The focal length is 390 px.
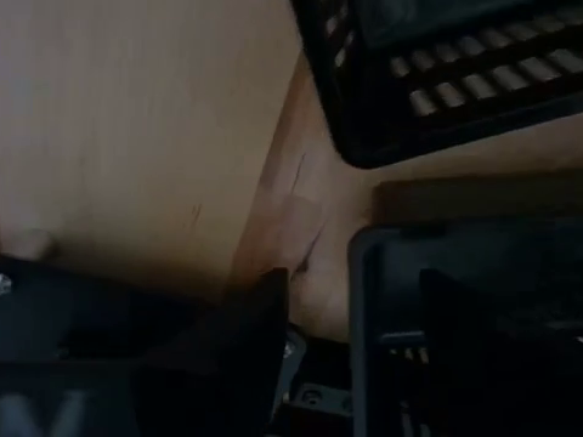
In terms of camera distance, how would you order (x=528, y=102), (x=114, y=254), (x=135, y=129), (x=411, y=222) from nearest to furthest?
(x=528, y=102), (x=411, y=222), (x=135, y=129), (x=114, y=254)

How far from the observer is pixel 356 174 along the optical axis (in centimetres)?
14.9

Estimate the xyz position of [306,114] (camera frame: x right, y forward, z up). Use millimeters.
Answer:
(6, 139, 36)

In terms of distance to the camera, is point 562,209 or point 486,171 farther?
point 486,171

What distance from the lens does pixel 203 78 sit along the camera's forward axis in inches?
5.29

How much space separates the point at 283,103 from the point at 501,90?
0.07 metres

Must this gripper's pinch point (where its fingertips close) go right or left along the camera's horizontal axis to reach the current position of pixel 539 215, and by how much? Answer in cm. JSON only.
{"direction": "right", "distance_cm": 5.8}

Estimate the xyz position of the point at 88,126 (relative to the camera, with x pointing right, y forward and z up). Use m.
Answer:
(-0.071, 0.145, 0.032)

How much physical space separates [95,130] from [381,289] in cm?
13.0

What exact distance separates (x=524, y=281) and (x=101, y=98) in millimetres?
185

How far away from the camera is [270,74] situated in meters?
0.13

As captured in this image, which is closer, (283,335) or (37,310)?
(283,335)

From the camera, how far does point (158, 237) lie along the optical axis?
0.549 ft

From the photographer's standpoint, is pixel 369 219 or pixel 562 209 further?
pixel 369 219

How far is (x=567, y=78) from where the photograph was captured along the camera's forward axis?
8.2 cm

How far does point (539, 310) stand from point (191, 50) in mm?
186

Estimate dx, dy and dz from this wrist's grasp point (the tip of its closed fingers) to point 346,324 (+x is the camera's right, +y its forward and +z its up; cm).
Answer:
(0.7, 8.0, -3.1)

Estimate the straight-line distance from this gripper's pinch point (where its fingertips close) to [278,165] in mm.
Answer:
62

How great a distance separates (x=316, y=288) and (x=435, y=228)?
0.07 metres

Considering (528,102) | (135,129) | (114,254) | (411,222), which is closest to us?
(528,102)

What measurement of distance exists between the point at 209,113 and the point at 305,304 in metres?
0.10

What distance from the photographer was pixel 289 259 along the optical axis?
0.561ft

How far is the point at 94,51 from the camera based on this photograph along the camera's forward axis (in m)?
0.13

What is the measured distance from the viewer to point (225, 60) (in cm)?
13.1

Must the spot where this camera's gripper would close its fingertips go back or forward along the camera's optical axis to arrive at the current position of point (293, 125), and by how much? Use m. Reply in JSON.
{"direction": "forward", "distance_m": 0.033}

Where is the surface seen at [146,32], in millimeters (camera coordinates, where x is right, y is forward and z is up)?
(-45, 128, 59)

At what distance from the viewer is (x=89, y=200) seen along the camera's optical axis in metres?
0.16
